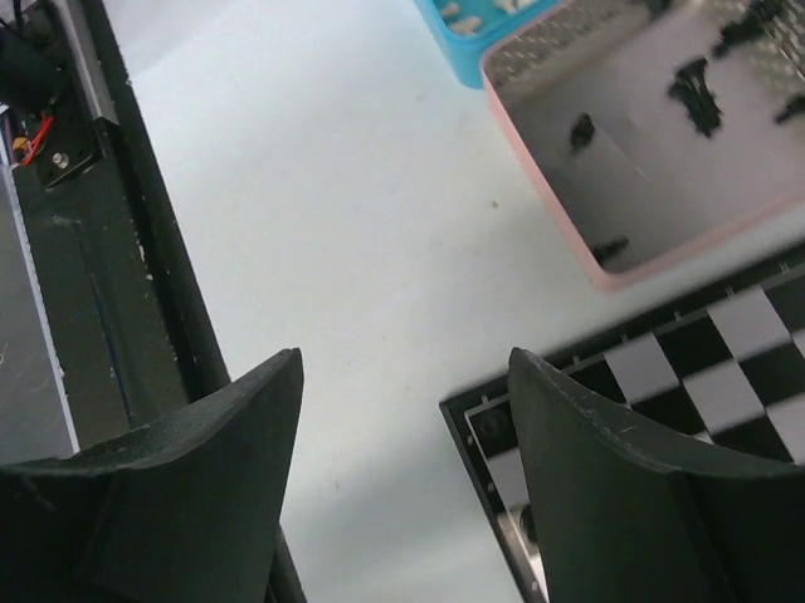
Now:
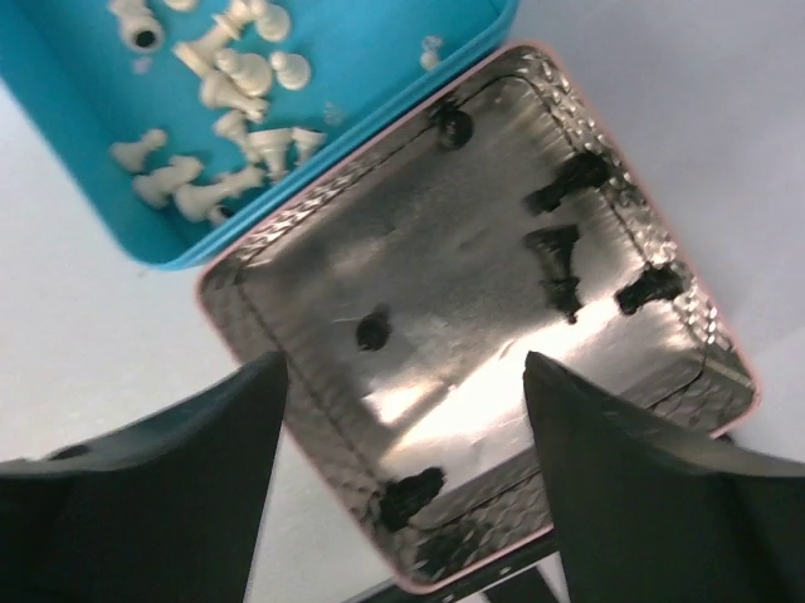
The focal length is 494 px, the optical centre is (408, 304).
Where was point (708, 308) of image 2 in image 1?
out of view
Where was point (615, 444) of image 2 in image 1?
on the gripper
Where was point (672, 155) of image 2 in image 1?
out of view
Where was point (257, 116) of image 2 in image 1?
out of view
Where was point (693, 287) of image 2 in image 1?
out of view
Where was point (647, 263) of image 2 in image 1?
out of view
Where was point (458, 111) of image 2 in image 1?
out of view
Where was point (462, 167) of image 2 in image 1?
[659, 30]
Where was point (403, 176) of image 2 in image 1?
[614, 37]
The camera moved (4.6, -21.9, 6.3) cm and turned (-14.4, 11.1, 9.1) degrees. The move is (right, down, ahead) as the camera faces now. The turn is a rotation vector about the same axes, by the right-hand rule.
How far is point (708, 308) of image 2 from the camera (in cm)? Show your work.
Match in image 1: out of view, so can't triangulate
Depth by eye ≈ 19.1 cm
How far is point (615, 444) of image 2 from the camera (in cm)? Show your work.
Match in image 1: it moves with the camera, so can't triangulate
Depth by eye ≈ 8.3 cm
